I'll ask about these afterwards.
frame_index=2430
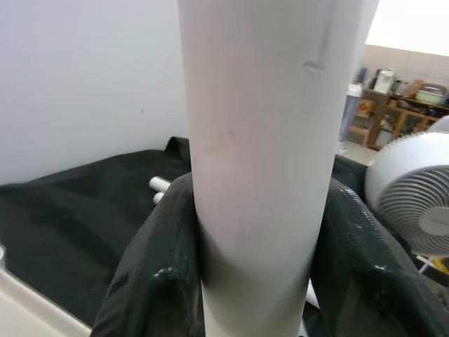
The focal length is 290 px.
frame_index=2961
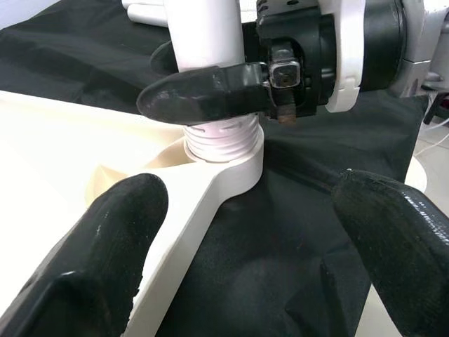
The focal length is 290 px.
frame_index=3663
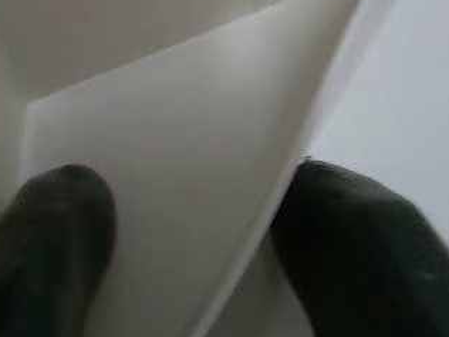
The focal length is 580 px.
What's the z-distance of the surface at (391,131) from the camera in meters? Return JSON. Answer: {"estimate_m": 0.111}
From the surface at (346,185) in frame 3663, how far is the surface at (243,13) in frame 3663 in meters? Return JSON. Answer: {"estimate_m": 0.049}
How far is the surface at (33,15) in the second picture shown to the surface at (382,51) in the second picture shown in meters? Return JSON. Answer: {"estimate_m": 0.589}
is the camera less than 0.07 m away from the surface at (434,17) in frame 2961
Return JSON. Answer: {"estimate": false}
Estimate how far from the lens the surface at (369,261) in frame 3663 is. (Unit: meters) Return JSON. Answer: {"estimate_m": 0.068}
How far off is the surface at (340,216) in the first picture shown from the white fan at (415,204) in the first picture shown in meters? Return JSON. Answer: {"estimate_m": 0.660}
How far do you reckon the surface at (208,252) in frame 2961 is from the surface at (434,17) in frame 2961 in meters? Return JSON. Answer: {"estimate_m": 0.169}
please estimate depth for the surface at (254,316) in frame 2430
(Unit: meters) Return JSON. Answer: {"estimate_m": 0.074}
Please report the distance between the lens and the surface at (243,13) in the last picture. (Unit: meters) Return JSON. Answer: {"estimate_m": 0.123}
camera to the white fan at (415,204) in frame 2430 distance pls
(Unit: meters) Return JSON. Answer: {"estimate_m": 0.606}
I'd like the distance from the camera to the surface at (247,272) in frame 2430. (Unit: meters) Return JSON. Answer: {"estimate_m": 0.066}
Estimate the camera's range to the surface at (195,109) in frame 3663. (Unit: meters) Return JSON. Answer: {"estimate_m": 0.117}
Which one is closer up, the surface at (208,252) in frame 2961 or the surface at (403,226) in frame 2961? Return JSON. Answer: {"estimate": "surface at (403,226) in frame 2961"}
